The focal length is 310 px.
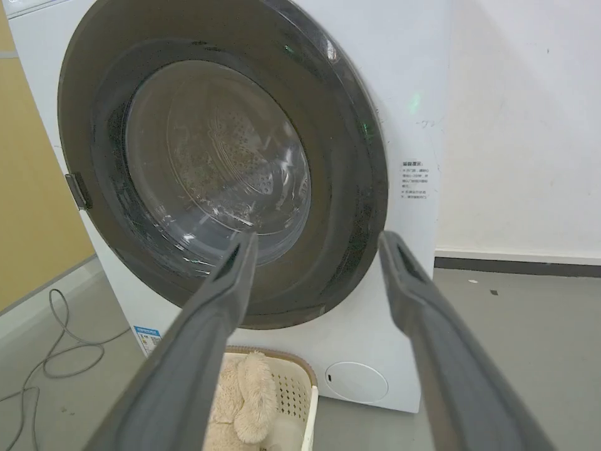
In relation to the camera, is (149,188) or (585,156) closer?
(149,188)

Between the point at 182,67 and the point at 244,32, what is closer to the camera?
the point at 244,32

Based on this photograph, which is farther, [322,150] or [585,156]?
[585,156]

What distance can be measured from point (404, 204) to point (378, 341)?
24.1cm

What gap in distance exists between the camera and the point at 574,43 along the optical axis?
583 millimetres

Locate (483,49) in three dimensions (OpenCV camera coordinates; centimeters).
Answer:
(40.1, -38.7, 64.4)

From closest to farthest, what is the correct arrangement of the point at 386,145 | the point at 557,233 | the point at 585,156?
1. the point at 386,145
2. the point at 585,156
3. the point at 557,233

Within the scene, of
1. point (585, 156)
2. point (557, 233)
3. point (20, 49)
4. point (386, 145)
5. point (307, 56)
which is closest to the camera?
point (307, 56)

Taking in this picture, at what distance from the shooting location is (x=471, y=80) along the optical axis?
2.233 ft

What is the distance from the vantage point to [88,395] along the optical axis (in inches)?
27.89

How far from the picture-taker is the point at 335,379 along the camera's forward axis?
564 millimetres

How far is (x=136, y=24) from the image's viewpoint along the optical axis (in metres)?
0.340

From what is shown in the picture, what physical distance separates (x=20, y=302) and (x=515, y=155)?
1487 millimetres

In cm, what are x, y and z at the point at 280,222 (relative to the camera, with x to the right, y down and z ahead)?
(-3.1, -0.5, 48.6)

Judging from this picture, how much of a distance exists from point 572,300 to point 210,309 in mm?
1038

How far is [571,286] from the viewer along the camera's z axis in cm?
81.8

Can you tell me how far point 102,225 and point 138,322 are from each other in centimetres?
26.3

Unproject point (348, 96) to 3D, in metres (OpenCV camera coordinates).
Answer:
(0.048, -0.131, 0.309)

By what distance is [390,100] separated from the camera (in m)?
0.330

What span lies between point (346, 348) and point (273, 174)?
314 mm

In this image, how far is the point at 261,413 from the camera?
0.454 metres

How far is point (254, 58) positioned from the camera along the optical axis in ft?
1.076

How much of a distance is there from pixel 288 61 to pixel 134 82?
23.4 cm
